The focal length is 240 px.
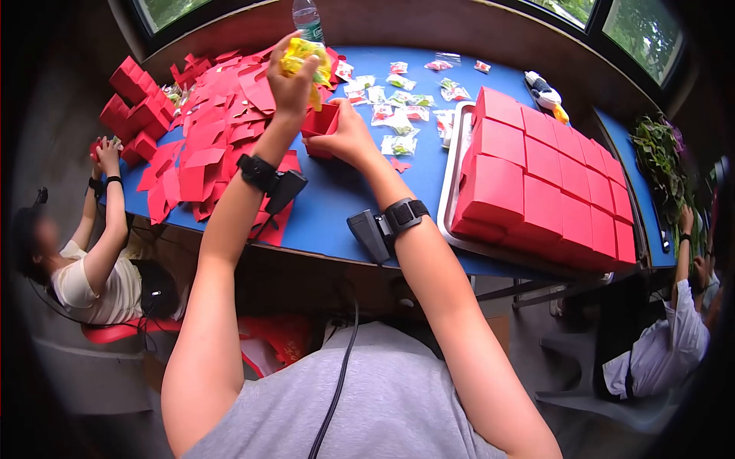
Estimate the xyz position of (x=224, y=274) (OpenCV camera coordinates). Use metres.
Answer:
(-0.185, 0.071, 0.252)

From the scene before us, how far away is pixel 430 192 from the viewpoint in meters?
0.361

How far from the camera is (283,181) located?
0.308 meters

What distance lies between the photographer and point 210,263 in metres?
0.246

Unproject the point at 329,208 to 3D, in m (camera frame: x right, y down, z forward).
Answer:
(-0.064, -0.015, 0.362)

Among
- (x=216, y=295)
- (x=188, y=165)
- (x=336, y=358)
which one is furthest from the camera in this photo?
(x=188, y=165)

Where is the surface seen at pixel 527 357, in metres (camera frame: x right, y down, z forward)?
(0.862, 0.769, 0.921)

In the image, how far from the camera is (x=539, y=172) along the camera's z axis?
25.4cm

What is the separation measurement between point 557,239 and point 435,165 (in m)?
0.228

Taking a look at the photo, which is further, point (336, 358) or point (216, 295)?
point (336, 358)

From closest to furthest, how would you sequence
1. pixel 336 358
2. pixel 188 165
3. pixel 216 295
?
pixel 216 295 → pixel 336 358 → pixel 188 165

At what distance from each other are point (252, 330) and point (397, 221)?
90.1 centimetres

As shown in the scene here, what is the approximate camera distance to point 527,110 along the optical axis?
0.298m

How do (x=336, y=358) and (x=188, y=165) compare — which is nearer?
(x=336, y=358)

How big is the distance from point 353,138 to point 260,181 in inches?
5.55

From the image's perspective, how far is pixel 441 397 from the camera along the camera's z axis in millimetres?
176

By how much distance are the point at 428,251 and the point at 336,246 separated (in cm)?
13.4

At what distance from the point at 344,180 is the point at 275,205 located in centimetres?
12.1

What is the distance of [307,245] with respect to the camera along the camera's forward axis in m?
0.338

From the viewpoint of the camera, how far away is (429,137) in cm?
39.4

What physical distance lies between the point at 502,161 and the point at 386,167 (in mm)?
156

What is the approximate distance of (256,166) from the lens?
0.274 metres
